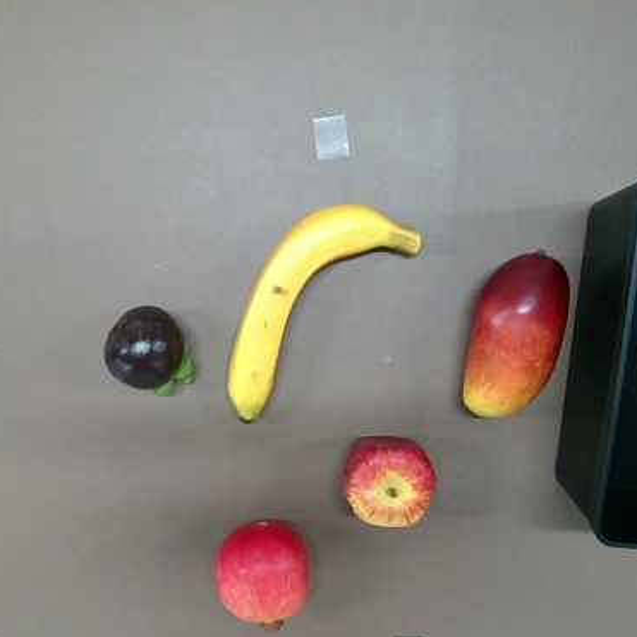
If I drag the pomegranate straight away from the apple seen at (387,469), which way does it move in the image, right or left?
left
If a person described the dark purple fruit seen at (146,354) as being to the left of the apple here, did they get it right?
yes
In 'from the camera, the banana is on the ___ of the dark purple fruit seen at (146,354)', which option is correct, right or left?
right
